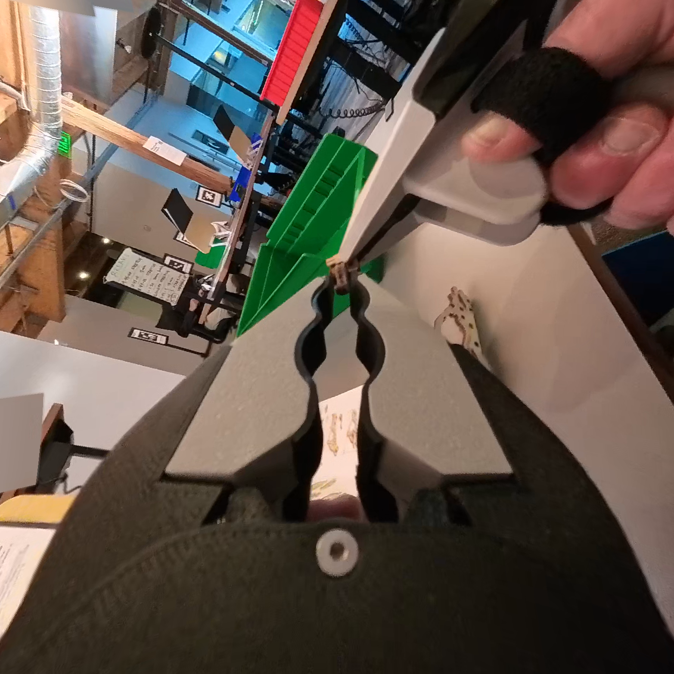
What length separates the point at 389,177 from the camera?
0.415 ft

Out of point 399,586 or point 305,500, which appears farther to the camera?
point 305,500

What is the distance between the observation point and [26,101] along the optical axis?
3.542 meters

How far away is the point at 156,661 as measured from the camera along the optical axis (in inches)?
1.71

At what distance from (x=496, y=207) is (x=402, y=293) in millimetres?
238

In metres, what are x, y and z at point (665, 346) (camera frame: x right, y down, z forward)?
(0.577, 0.012, 0.603)

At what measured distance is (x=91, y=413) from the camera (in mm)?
4186

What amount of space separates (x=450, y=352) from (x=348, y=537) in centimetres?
5.5

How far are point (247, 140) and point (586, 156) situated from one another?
404.8 cm

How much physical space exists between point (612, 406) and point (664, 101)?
0.128 metres

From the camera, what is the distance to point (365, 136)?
2.858m

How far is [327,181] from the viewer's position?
0.509 m

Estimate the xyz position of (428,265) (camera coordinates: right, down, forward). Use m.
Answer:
(0.090, -0.072, 0.332)

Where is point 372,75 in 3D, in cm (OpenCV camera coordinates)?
(16.4, -118.9, 147.6)

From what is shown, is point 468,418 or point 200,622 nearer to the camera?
point 200,622

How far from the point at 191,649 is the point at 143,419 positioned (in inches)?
1.73

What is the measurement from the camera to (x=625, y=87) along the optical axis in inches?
4.15

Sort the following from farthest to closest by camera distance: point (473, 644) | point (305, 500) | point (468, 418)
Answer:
point (305, 500) → point (468, 418) → point (473, 644)

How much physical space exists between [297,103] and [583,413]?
1.872m

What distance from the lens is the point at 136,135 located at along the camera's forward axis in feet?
13.192

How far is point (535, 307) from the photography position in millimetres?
218

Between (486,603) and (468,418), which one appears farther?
(468,418)

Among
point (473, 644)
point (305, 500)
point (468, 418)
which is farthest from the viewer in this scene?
point (305, 500)
